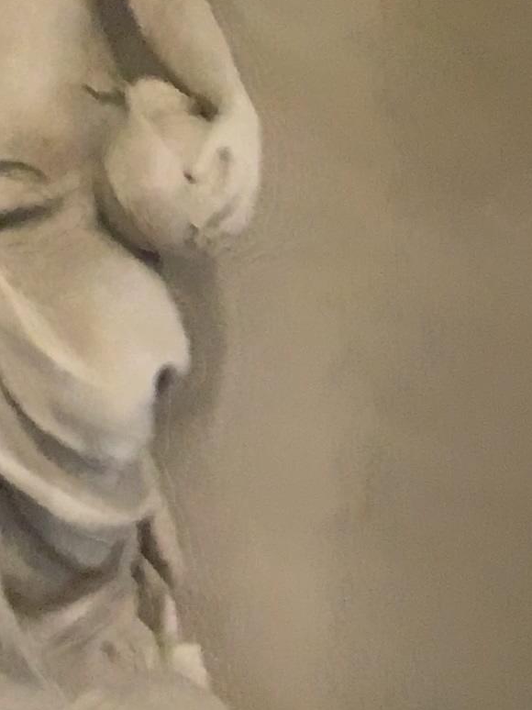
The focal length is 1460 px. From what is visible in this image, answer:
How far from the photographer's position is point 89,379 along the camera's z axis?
3.15m

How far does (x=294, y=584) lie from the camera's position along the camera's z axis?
4272 millimetres

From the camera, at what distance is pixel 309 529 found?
426cm

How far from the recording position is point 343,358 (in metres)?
4.25

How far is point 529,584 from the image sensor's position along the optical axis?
3.88 meters

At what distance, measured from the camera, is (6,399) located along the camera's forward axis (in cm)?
318

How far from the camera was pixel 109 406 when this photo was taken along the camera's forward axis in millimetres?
3184

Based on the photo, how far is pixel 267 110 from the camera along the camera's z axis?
4341 millimetres
